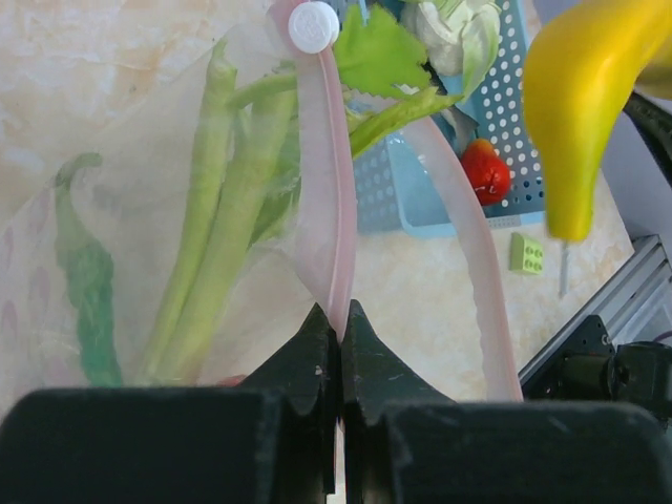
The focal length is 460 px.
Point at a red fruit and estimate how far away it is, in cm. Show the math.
Position in the image: (486, 170)
Opposite edges: (472, 141), (501, 200)
Apparent size = √((501 - 472)² + (200 - 141)²) = 66 px
True size ≈ 7.2 cm
Distance from the camera = focal length × true size / apparent size = 460 × 7.2 / 66 = 50.2 cm
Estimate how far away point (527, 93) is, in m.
0.148
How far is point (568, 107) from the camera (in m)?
0.137
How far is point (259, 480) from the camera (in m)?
0.031
